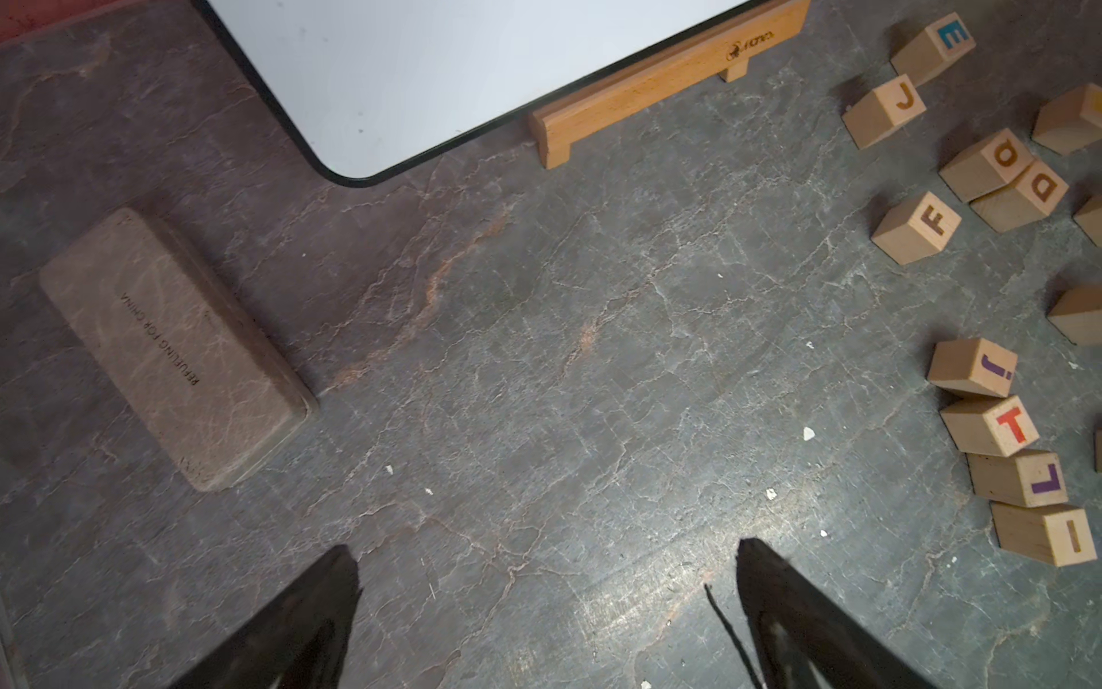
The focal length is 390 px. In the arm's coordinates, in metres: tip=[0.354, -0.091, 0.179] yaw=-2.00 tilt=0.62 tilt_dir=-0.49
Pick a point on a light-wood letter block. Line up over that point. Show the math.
Light-wood letter block: pixel (889, 106)
Where the gripper would land: (535, 461)
Offset right in the picture ≈ 0.250 m
Offset up in the picture ≈ 0.230 m
Picture right, in the arm's axes = (cos(yaw), sin(yaw)) = (cos(-2.00), sin(-2.00)) = (-0.416, -0.909)
Picture up, in the arm's axes = (-sin(yaw), cos(yaw)) = (0.909, -0.416)
Move = offset right * picture right + offset up * picture up = 0.250 * (-0.416, -0.909) + 0.230 * (0.909, -0.416) = (0.105, -0.323) m
Target = tip + move = (0.354, -0.091) + (0.105, -0.323) = (0.459, -0.414) m
Length of the move = sqrt(0.105^2 + (-0.323)^2) = 0.340 m
Already lined up (within 0.02 m)? 0.340 >= 0.02, so no
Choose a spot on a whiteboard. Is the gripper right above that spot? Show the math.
Whiteboard: pixel (384, 77)
Where the gripper would land: (535, 461)
Offset right in the picture ≈ -0.075 m
Offset up in the picture ≈ 0.183 m
Picture right, in the arm's axes = (cos(yaw), sin(yaw)) = (cos(-2.00), sin(-2.00)) = (-0.416, -0.909)
Picture up, in the arm's axes = (-sin(yaw), cos(yaw)) = (0.909, -0.416)
Move = offset right * picture right + offset up * picture up = -0.075 * (-0.416, -0.909) + 0.183 * (0.909, -0.416) = (0.198, -0.008) m
Target = tip + move = (0.354, -0.091) + (0.198, -0.008) = (0.552, -0.099) m
Length of the move = sqrt(0.198^2 + (-0.008)^2) = 0.198 m
Lined up (within 0.02 m)? 0.198 >= 0.02, so no
